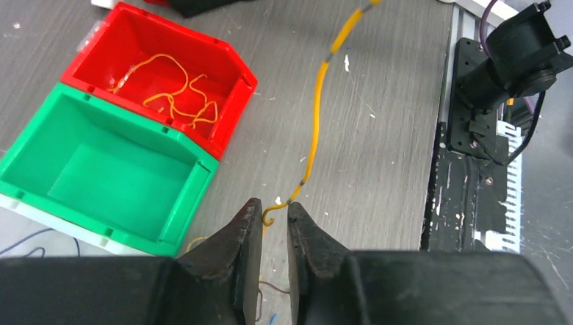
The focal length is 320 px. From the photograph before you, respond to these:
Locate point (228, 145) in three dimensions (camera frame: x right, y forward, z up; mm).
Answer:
(-76, 411, 21)

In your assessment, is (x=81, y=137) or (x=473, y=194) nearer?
(x=81, y=137)

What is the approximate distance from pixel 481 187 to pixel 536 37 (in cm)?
19.5

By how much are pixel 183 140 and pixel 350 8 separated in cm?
35.9

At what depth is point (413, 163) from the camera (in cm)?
44.6

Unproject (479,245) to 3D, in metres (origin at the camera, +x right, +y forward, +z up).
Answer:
(0.253, 0.419, -0.109)

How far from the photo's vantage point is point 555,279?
1.384 ft

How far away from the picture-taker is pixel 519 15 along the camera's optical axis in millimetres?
369

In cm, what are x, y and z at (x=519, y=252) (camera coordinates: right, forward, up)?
(31.2, 42.7, -12.1)

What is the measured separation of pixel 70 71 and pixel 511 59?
1.623 ft

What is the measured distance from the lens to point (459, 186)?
44.6 centimetres

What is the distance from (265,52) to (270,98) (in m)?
0.075

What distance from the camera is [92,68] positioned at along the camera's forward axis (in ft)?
1.148

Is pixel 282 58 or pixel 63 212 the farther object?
pixel 282 58

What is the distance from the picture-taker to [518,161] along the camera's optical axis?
0.473 m

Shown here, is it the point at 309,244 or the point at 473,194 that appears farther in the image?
the point at 473,194

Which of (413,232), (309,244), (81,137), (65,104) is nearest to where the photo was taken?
(309,244)

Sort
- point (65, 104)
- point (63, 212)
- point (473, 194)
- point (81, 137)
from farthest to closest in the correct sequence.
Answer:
point (473, 194)
point (81, 137)
point (65, 104)
point (63, 212)

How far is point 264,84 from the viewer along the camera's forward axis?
0.447m

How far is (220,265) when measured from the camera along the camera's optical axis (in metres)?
0.074

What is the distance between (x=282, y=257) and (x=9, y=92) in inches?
15.72

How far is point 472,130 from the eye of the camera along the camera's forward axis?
1.509 feet

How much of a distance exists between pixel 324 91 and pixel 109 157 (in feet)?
0.975
